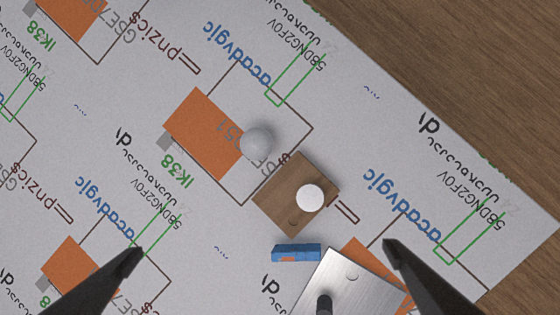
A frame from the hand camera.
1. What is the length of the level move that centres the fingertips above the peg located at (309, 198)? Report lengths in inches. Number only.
0.6
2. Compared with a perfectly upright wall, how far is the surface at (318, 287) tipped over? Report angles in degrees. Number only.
90
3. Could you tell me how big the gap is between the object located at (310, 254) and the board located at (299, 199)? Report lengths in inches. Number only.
0.4
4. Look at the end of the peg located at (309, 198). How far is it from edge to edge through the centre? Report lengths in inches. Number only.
1.2
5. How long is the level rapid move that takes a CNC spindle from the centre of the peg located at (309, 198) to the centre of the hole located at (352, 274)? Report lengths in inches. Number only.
4.1
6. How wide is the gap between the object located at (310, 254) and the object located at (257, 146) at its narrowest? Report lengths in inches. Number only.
4.2
